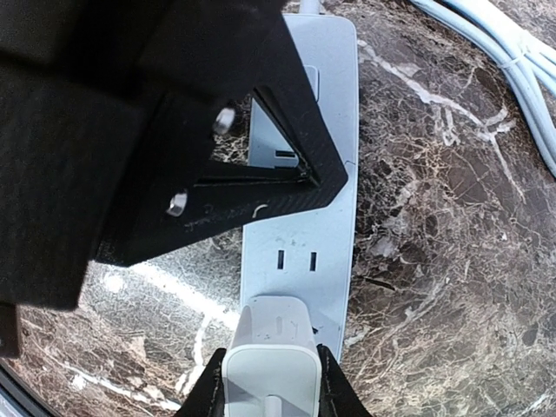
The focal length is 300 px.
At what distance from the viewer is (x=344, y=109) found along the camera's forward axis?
0.114 m

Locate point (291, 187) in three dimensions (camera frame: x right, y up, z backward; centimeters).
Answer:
(0.7, 0.7, -9.5)

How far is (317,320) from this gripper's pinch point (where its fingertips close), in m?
0.028

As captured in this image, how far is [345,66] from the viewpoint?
11.3 cm

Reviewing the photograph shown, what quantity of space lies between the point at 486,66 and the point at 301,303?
171mm

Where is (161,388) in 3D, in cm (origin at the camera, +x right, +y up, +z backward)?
(-6.8, -11.3, -15.5)

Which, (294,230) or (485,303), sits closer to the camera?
(294,230)

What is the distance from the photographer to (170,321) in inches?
5.99

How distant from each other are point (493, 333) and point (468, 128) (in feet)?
0.407

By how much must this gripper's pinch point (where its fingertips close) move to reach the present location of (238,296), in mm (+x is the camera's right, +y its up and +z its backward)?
(-17, 7, -55)

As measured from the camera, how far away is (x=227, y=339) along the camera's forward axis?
150mm

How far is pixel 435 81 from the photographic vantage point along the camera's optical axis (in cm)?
13.6

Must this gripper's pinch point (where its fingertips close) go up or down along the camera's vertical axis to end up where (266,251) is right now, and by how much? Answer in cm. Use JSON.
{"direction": "up", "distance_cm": 3.6}

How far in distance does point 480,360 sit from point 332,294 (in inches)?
4.97

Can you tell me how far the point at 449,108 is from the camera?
13.5 centimetres

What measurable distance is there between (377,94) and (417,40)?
0.046 metres

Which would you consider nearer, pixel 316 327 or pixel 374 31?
pixel 316 327

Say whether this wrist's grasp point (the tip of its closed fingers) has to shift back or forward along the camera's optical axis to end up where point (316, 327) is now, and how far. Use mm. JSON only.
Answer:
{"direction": "forward", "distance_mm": 19}

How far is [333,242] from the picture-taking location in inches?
4.43

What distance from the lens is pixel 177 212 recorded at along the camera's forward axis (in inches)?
2.53

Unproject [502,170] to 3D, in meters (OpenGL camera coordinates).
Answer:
(0.133, 0.022, -0.134)

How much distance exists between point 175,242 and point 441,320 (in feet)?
0.485

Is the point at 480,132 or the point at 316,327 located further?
the point at 480,132

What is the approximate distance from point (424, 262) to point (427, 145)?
6.1cm

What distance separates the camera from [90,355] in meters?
0.159
